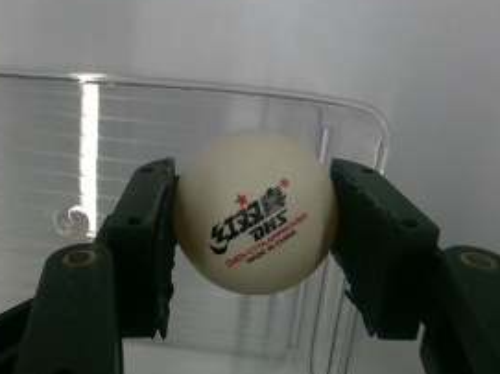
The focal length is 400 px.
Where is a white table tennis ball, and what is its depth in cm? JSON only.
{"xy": [253, 196], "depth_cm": 8.3}
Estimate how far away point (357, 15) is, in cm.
17.6
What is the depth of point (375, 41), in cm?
17.8
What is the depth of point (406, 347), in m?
0.220
